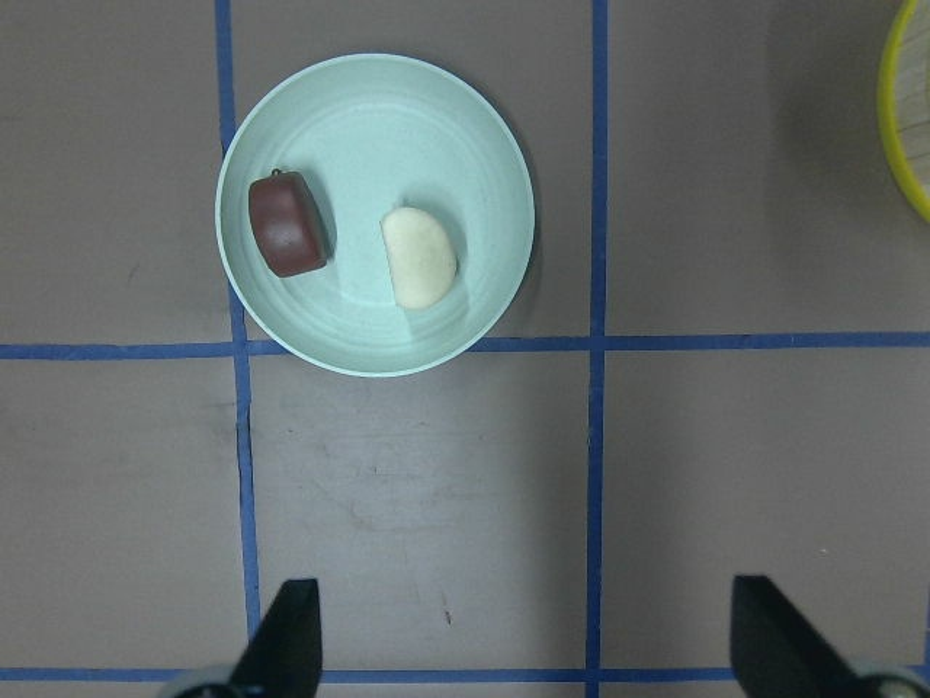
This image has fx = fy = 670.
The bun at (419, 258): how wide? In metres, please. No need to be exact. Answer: 0.04 m
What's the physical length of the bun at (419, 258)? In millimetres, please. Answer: Roughly 61 mm.
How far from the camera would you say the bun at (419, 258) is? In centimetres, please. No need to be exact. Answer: 41 cm from the camera.
